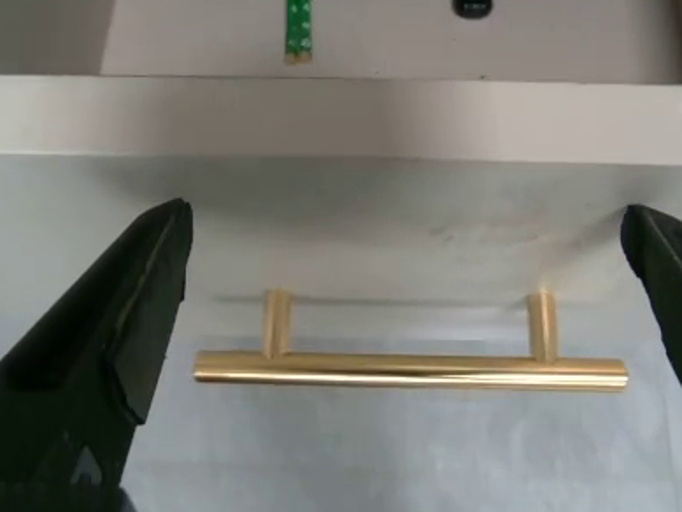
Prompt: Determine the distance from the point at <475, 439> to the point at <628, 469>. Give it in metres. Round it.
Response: Estimated: 0.17 metres.

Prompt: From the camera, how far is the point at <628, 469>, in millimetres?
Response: The depth is 631 millimetres.

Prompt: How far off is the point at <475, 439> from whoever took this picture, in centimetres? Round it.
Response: Somewhere near 65 centimetres.

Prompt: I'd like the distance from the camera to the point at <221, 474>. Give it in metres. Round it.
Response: Around 0.67 metres.

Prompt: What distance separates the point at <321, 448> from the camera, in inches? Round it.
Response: 26 inches.

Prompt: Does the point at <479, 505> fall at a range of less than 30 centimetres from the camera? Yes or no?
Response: no

